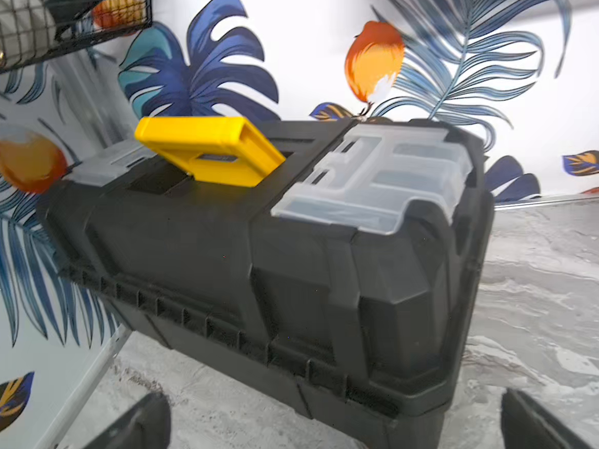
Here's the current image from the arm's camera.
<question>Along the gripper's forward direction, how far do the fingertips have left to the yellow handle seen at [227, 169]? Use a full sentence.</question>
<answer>For the fingertips to be even with the yellow handle seen at [227, 169], the arm must advance 20.5 cm.</answer>
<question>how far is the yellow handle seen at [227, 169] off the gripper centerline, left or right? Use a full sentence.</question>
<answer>Lining my fingers up with the yellow handle seen at [227, 169] takes a sideways move of 8.9 cm to the left.</answer>
